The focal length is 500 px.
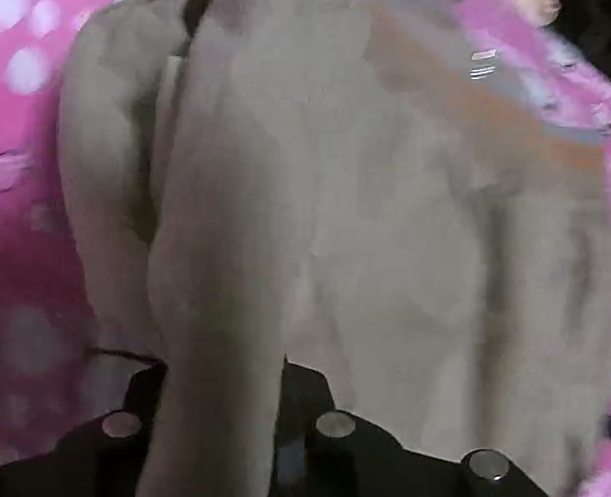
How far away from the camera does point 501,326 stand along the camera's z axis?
9.31 inches

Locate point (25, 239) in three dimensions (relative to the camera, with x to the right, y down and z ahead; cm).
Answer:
(-9.3, -0.2, 14.9)

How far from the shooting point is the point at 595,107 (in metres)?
0.594

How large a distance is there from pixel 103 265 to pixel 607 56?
1.148 meters

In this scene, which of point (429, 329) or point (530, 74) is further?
point (530, 74)

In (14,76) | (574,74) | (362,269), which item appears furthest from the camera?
(574,74)

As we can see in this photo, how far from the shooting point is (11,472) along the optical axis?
65 millimetres

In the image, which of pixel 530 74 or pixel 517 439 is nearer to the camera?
pixel 517 439

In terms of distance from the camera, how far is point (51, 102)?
0.145 metres

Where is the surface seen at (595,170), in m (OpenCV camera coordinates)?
(0.210, -0.049, 0.313)

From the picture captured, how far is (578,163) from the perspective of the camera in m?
0.300

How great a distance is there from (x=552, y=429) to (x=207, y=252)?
257mm

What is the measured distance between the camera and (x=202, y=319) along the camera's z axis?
8.5 centimetres

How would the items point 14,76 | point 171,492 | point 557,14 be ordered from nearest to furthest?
point 171,492, point 14,76, point 557,14

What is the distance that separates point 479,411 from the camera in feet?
0.734

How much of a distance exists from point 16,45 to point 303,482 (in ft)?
0.496

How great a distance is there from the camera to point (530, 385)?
24.3 cm

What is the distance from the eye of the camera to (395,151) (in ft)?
0.675

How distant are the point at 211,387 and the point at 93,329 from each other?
3.99 inches

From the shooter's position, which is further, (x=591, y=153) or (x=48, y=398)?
(x=591, y=153)

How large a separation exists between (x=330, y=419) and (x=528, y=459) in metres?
0.215

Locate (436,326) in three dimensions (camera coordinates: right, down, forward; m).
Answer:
(0.057, 0.034, 0.212)

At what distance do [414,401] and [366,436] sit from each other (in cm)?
12.4
